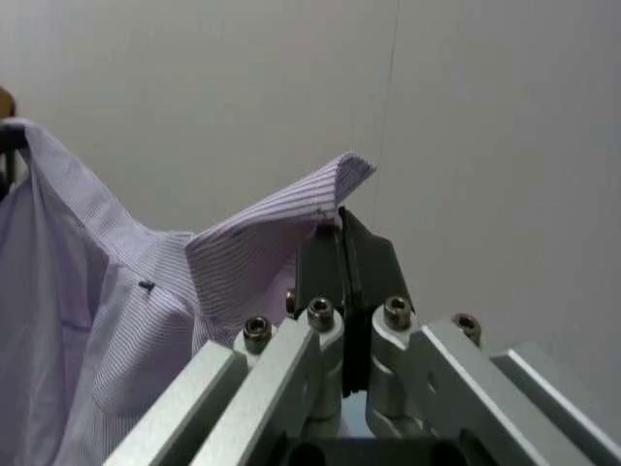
Input: please estimate depth for the spot at 275,243
Output: About 0.146 metres.
Input: When you look at this picture and think about how far things are from the camera, which would you say is nearer, the spot at 244,257 or the spot at 332,299?
Output: The spot at 332,299.
Input: distance camera the spot at 250,397
Output: About 0.066 metres.
Input: how far away is the spot at 330,339 from the camera in this shot
Output: About 0.087 metres.
Input: Who is nearer to the camera, the spot at 282,243 or the spot at 256,382?
Output: The spot at 256,382.
